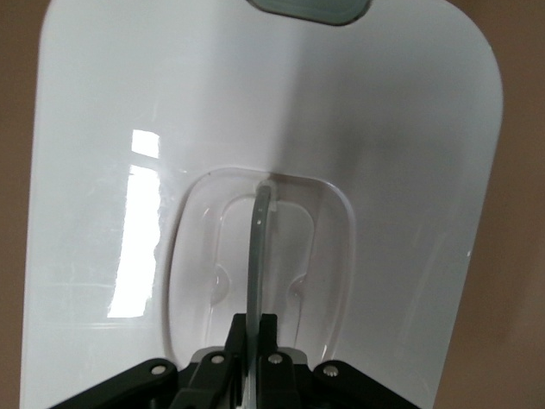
1. Give me the depth of the spot at pixel [144, 44].
a: 17 centimetres b: 38 centimetres
a
2. Estimate the distance between the camera and the spot at pixel [404, 190].
a: 20 centimetres b: 35 centimetres
a
3. Where along the depth axis is the spot at pixel [306, 145], counting from the camera?
a: 7 centimetres b: 11 centimetres c: 19 centimetres
c
4. Depth-wise, which is further back, the spot at pixel [488, 87] or the spot at pixel [513, 101]?
a: the spot at pixel [488, 87] b: the spot at pixel [513, 101]
b
5. How far away from the viewer does the spot at pixel [441, 40] sit?
a: 19 centimetres b: 14 centimetres c: 10 centimetres d: 27 centimetres
a
